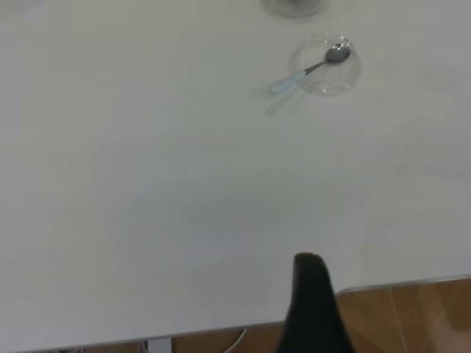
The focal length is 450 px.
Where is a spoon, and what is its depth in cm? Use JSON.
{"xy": [339, 53], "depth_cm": 58.4}
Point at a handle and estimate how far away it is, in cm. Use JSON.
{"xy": [280, 87], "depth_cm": 56.6}
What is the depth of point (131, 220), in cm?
49.4
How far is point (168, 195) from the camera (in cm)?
50.6
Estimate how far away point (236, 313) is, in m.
0.449
